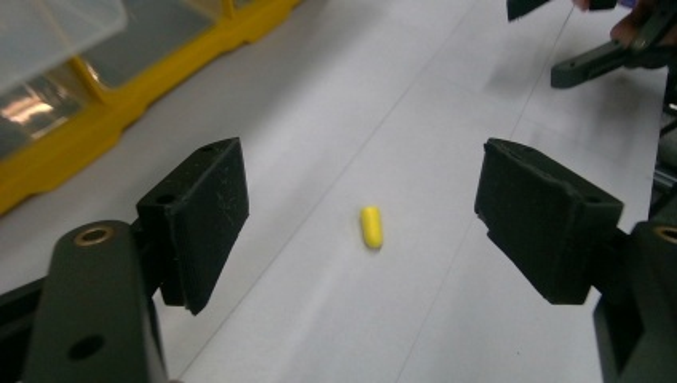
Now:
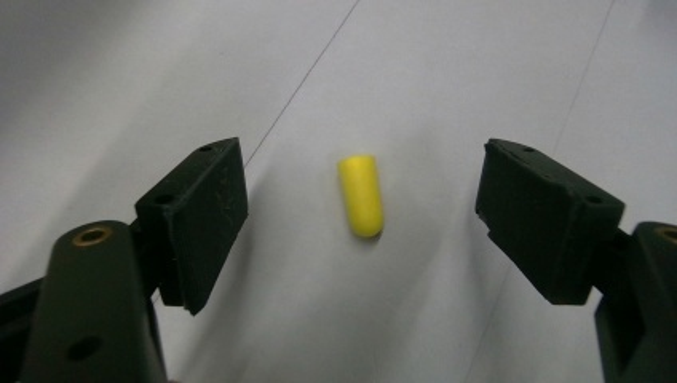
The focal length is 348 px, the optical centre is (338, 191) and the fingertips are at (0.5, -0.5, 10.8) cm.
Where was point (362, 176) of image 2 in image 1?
[373, 215]
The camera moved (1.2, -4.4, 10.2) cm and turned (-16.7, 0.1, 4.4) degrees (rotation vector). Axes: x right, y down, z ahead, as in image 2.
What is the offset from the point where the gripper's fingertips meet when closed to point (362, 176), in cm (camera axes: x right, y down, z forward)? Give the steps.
In image 1: (373, 215)
Lens distortion: small
With the camera's turn undone = (373, 215) rotated by (16.7, -0.1, -4.4) degrees = (371, 109)
Shift in y = 109 - 176 = -67 px
Pixels from centre = 109 - 191 = -82 px
Depth = (focal length * move down - pixels from centre * move ahead) / shift = (348 * (-4.4) - (-82) * 10.2) / (-67) = (-1531.2 - (-836.4)) / (-67) = -694.8 / (-67) = 10.4 cm
Right of the camera = (x - centre x) * depth / focal length = (362 - 338) * 10.4 / 348 = 0.7 cm
Down from the camera = (y - centre y) * depth / focal length = (176 - 191) * 10.4 / 348 = -0.4 cm
From the fingertips = (right, down, depth) - fingertips = (0.7, -0.4, 10.4) - (0.5, -0.5, 10.8) = (0.2, 0.1, -0.4) cm
If I closed now, would that point be between the fingertips? yes
